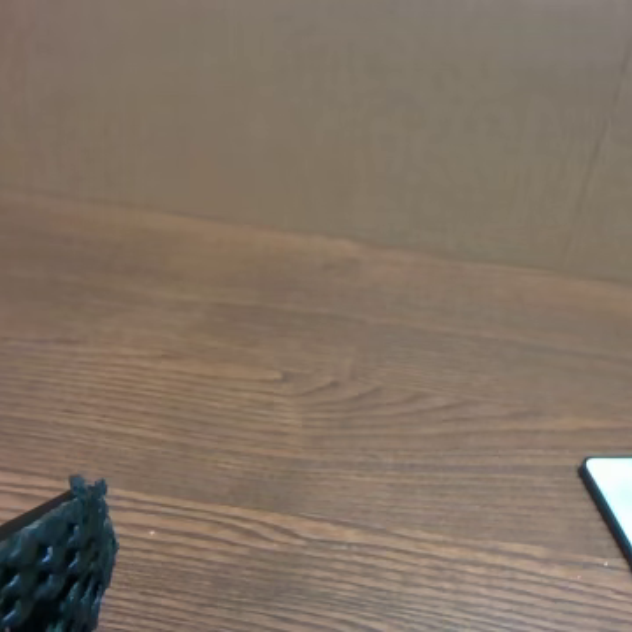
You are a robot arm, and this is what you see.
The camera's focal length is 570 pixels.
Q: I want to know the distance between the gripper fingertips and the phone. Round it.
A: Around 29 centimeters.
